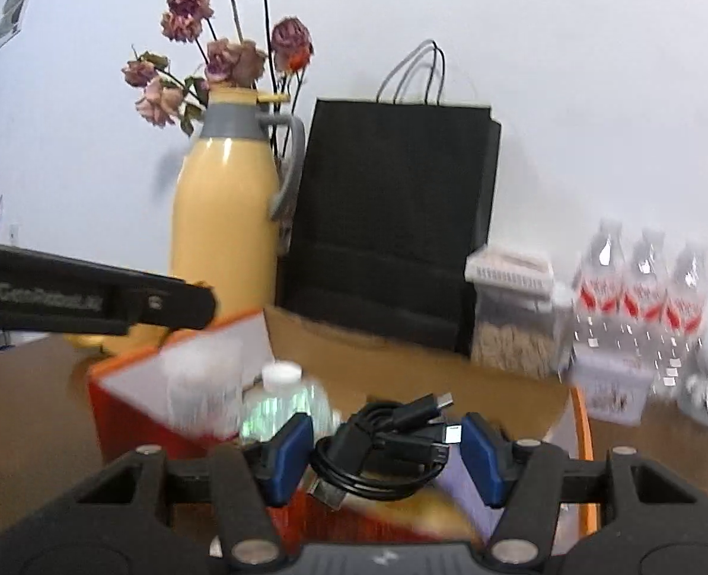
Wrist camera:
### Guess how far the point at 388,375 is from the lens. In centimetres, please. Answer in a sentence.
Measured from the camera, the point at 388,375 is 41.5 cm away.

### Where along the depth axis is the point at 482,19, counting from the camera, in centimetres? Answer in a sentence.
The z-distance from the camera to the point at 482,19 is 54.3 cm.

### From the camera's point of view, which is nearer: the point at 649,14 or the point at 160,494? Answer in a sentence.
In this photo, of the point at 649,14 and the point at 160,494, the one closer to the camera is the point at 160,494.

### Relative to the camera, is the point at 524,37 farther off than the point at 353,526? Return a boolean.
True

